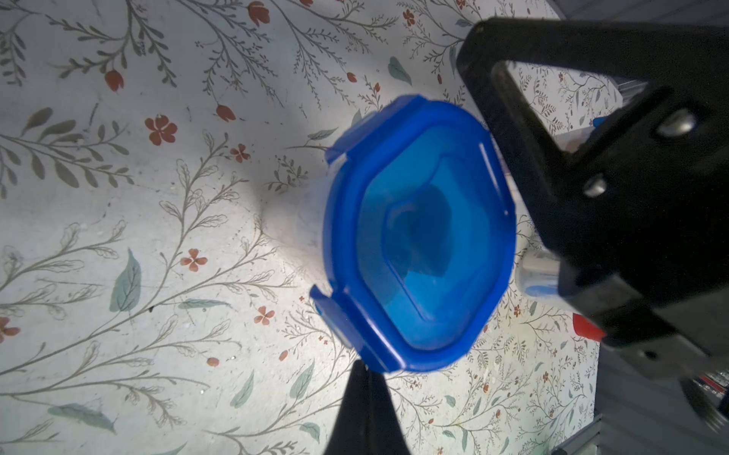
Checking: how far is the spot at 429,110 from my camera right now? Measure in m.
0.078 m
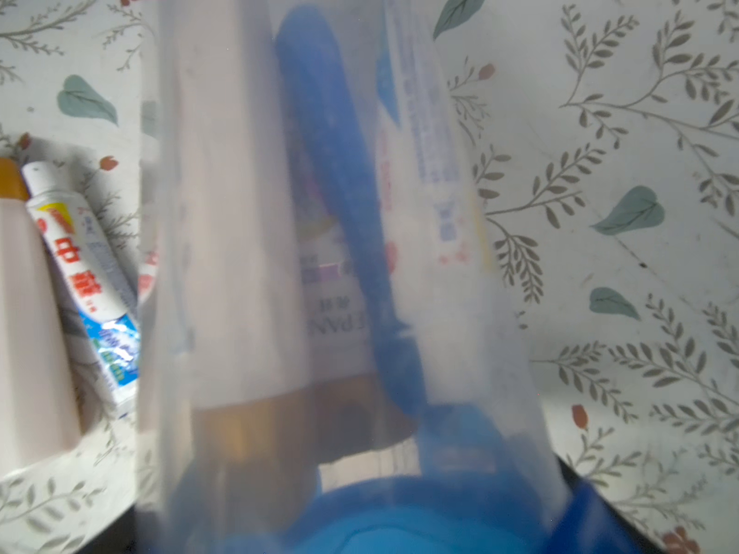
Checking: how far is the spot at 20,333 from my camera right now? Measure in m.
0.118 m
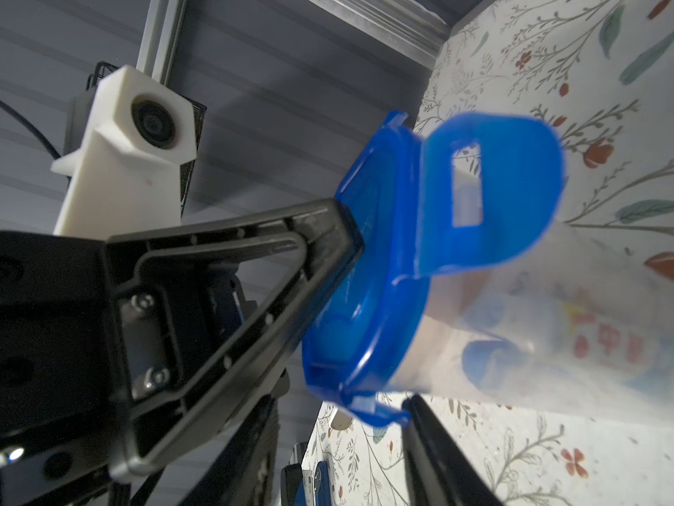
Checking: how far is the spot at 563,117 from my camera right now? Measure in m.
0.191 m
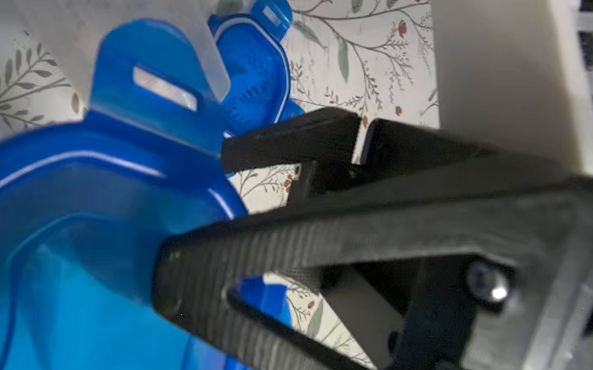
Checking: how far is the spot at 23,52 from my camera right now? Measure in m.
0.176 m
